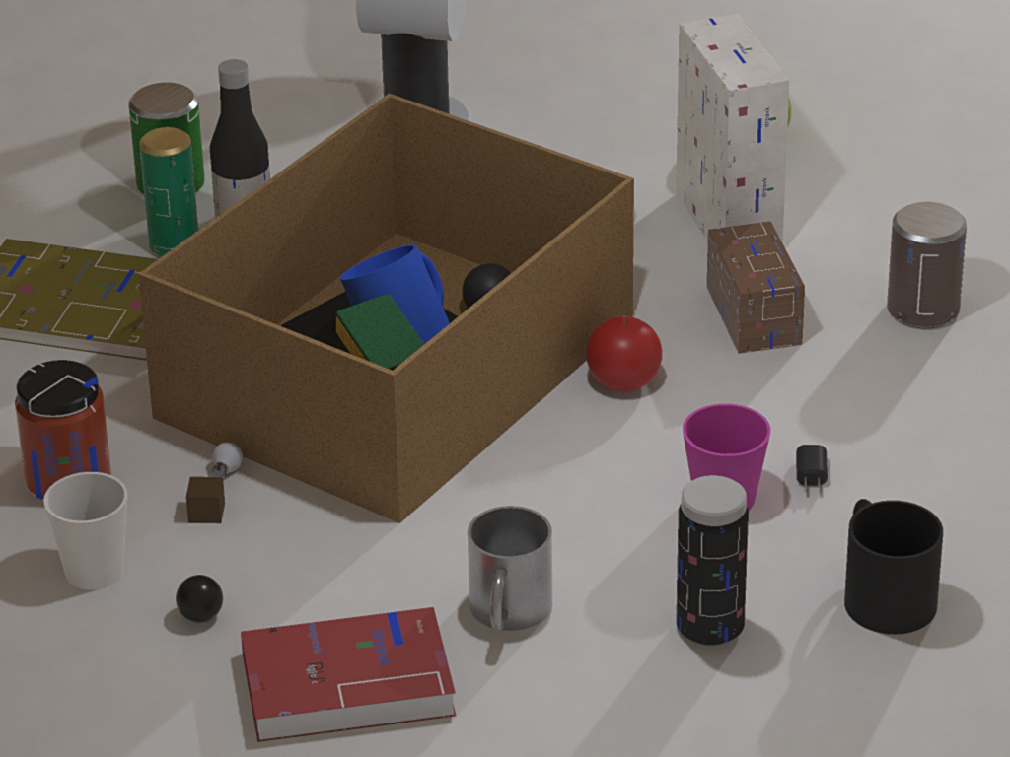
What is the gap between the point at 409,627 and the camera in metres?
2.843

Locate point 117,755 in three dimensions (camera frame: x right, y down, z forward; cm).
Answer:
(-33.1, 32.2, 275.3)

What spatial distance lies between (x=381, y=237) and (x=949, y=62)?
736mm

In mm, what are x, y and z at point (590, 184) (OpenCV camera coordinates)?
(85, -193, 3206)

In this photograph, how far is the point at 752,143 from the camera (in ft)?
10.747

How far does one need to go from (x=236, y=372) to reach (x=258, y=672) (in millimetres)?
358

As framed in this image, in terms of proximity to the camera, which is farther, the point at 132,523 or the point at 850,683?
the point at 132,523

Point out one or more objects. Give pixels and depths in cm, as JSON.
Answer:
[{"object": "book", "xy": [72, 298], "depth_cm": 329.3}]

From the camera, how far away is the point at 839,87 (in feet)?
11.953

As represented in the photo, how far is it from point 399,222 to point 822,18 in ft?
2.180

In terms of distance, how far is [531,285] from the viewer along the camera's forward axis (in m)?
3.069

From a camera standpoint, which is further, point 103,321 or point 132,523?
point 103,321

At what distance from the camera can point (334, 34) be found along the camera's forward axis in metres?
3.760

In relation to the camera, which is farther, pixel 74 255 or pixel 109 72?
pixel 109 72

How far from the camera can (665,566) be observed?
295.0 cm

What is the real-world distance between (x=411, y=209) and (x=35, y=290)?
0.400 m

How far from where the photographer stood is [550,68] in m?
3.688

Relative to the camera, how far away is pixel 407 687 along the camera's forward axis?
2778 millimetres
